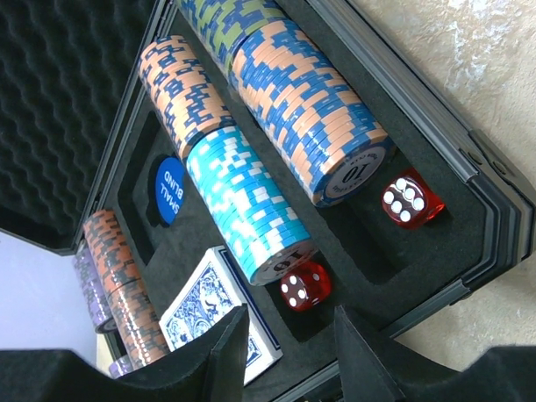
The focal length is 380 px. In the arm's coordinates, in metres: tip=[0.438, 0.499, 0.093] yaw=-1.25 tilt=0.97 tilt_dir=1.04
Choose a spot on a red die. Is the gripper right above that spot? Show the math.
Red die: pixel (305, 283)
Where the gripper would land: (388, 277)
Error right in the picture ≈ -0.015 m
Error up in the picture ≈ 0.003 m
Picture right, in the arm's axes = (cos(yaw), sin(yaw)) = (cos(-1.25), sin(-1.25)) = (0.315, -0.949)
Picture up, in the arm's axes = (-sin(yaw), cos(yaw)) = (0.949, 0.315)
Move = error right · picture right + error up · picture up = -0.015 · (0.315, -0.949) + 0.003 · (0.949, 0.315) = (-0.002, 0.015) m
New position = tip + move = (0.438, 0.499) + (-0.002, 0.015) = (0.436, 0.514) m
Length of the move = √((-0.002)² + 0.015²) = 0.015 m
Lined up (within 0.02 m)? 0.015 < 0.02, so yes
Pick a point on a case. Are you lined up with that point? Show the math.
Case: pixel (403, 272)
Where the gripper would land: (388, 277)
Error right in the picture ≈ 0.037 m
Error up in the picture ≈ 0.016 m
Picture right, in the arm's axes = (cos(yaw), sin(yaw)) = (cos(-1.25), sin(-1.25)) = (0.315, -0.949)
Picture up, in the arm's axes = (-sin(yaw), cos(yaw)) = (0.949, 0.315)
Move = error right · picture right + error up · picture up = 0.037 · (0.315, -0.949) + 0.016 · (0.949, 0.315) = (0.027, -0.030) m
New position = tip + move = (0.438, 0.499) + (0.027, -0.030) = (0.465, 0.469) m
Length of the move = √(0.027² + (-0.030)²) = 0.040 m
Lined up (within 0.02 m)? 0.040 ≥ 0.02, so no
